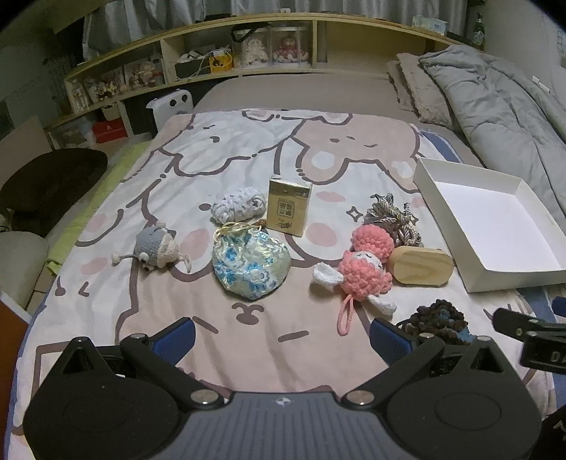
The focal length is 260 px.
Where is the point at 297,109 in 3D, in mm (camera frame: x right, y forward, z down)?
(39, 661, -421)

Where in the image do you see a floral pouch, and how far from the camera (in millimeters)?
(250,265), 296 millimeters

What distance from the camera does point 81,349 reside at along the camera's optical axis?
71 mm

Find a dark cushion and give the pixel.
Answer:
[49,183]

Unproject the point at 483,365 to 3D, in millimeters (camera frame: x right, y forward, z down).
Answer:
(75, 72, 40)

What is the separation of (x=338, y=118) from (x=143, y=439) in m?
0.73

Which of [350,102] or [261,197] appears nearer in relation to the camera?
[261,197]

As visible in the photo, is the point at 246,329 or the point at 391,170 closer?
the point at 246,329

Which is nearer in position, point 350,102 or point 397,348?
point 397,348

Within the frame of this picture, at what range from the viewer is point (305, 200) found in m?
0.33

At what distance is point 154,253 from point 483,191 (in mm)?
626

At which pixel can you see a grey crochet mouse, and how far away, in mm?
(155, 245), 297 mm

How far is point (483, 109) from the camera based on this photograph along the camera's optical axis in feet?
1.73

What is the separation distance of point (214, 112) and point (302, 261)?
0.57 meters

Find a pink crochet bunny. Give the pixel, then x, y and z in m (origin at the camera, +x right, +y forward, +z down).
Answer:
(364, 270), at (0.087, 0.274, 0.013)

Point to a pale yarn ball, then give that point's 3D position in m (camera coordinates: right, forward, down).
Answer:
(238,207), at (-0.064, 0.365, -0.072)

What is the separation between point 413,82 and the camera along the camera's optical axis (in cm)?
71.7

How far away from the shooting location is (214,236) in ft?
1.07

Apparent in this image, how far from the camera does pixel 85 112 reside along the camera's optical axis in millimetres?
1046

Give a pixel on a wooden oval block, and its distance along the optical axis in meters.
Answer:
(421, 265), 0.297 meters

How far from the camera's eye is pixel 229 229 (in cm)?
32.9

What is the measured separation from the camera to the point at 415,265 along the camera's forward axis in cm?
29.8

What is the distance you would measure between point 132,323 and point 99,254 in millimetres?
141
